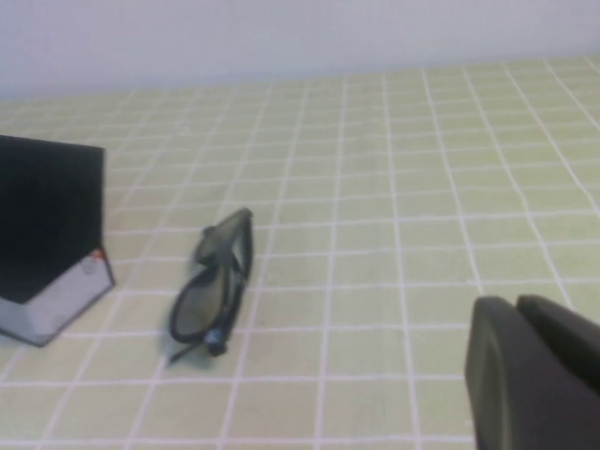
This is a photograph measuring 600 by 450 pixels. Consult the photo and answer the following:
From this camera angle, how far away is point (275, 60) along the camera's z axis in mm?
753

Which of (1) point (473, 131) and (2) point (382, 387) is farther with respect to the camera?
(1) point (473, 131)

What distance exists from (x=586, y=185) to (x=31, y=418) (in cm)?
43.2

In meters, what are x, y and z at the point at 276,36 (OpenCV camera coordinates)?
(-0.029, -0.260, 0.737)

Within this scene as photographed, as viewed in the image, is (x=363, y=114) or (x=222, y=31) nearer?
(x=363, y=114)

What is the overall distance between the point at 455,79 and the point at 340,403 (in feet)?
1.623

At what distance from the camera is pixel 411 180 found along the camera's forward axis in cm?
49.9

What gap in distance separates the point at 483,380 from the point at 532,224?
0.350 meters

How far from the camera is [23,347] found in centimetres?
37.4

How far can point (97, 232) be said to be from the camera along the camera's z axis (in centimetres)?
39.2

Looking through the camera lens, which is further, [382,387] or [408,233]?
[408,233]

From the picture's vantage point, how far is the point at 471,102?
0.622 m

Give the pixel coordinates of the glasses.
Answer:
(214, 278)

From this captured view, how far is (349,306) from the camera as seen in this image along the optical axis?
0.375 metres

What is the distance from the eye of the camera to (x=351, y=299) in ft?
1.245

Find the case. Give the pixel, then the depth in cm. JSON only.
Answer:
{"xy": [47, 229], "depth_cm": 38.6}

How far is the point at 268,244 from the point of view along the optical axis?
1.449 ft

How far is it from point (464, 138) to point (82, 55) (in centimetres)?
53.6

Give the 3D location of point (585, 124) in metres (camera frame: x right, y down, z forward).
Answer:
(0.276, -0.109, 0.551)
